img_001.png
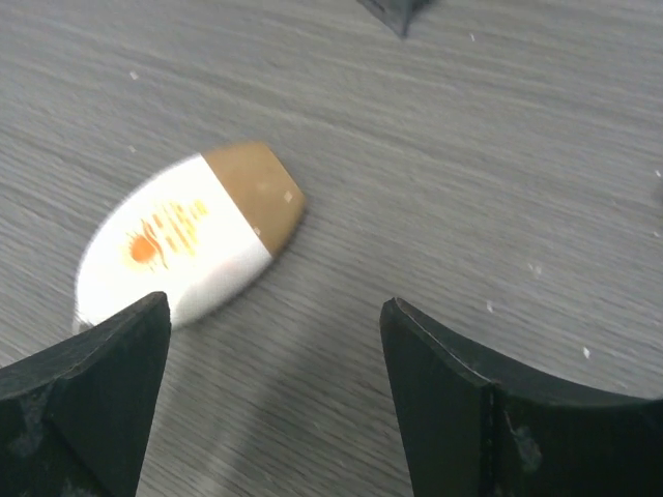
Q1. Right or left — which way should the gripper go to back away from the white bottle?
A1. right

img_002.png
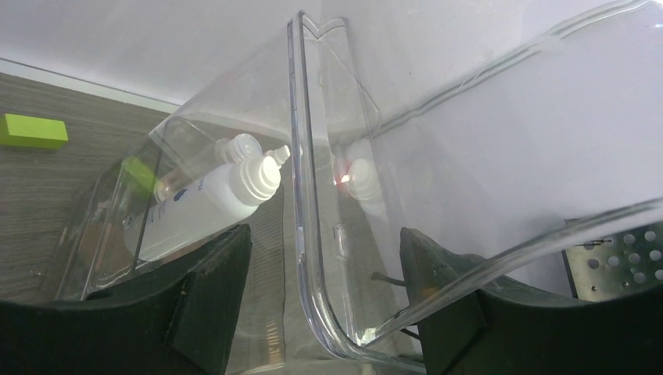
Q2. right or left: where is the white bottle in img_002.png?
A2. left

